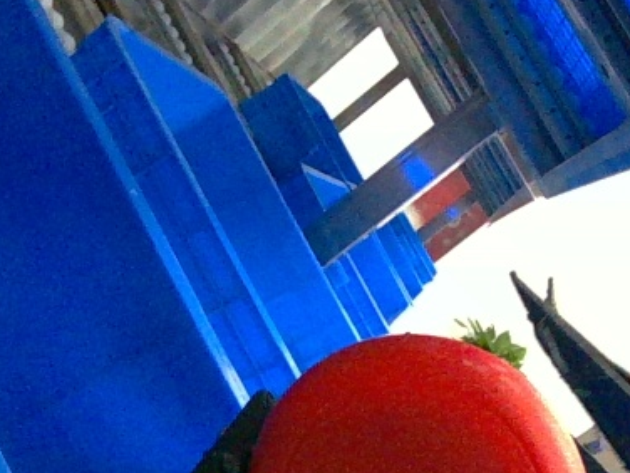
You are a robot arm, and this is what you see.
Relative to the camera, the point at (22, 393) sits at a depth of 42.0 cm.
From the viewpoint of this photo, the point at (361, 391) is 7.4 cm away.
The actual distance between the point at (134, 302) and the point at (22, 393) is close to 9.5 cm.
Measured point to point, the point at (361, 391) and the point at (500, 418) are 1.5 cm apart.
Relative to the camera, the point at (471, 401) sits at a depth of 7.2 cm.
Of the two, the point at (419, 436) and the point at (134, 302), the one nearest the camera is the point at (419, 436).
